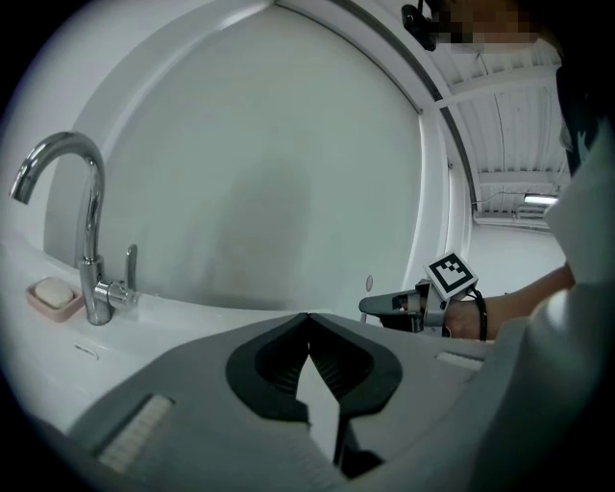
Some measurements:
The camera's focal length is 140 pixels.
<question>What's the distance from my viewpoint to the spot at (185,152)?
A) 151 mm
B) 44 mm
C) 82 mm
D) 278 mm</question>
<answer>D</answer>
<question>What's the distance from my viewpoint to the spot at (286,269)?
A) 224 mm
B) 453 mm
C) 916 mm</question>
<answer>B</answer>
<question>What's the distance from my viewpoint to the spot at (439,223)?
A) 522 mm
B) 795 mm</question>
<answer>B</answer>
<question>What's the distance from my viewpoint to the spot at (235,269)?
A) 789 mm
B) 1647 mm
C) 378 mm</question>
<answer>C</answer>
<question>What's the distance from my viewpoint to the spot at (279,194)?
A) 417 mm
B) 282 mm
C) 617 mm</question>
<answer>A</answer>
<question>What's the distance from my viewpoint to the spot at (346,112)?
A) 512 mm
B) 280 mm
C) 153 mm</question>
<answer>A</answer>
